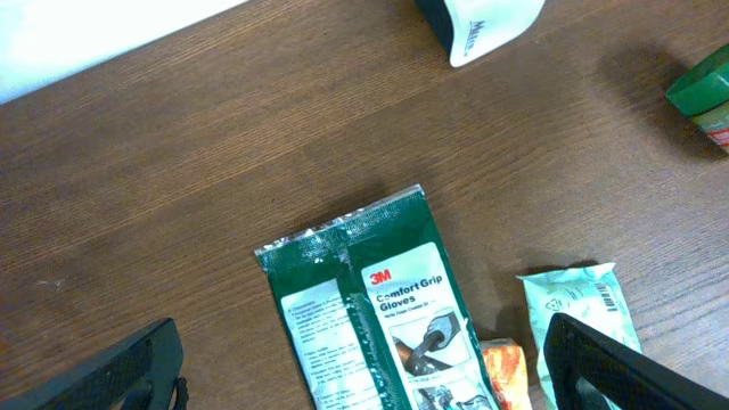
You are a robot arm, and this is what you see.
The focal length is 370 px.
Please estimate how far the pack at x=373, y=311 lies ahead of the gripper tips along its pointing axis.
0.141 meters
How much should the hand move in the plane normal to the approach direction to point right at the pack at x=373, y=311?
right: 0.006 meters and down: 0.119 meters
